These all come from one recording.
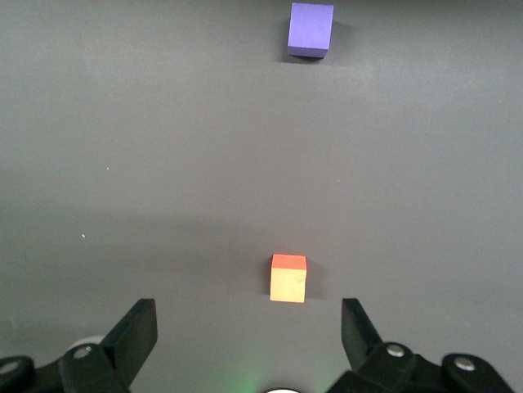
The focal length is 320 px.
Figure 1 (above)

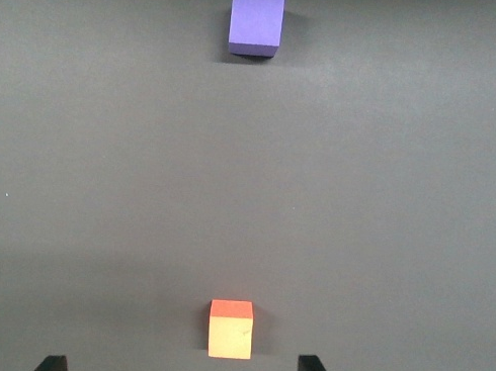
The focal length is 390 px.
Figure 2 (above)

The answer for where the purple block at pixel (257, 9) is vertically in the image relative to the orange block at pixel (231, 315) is up.
